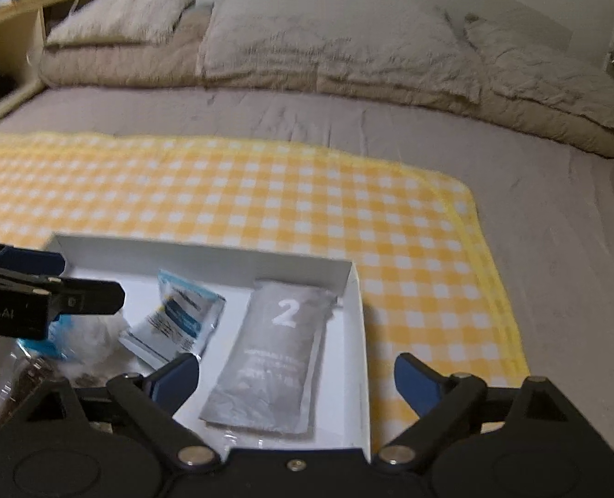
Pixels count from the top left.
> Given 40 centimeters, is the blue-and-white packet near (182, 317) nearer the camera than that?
Yes.
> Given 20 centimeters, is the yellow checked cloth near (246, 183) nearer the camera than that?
No.
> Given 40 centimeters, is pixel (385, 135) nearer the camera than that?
No.
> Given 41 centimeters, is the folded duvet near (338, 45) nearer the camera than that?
No.
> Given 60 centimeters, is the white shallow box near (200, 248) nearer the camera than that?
Yes.
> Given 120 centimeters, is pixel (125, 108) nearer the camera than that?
Yes.
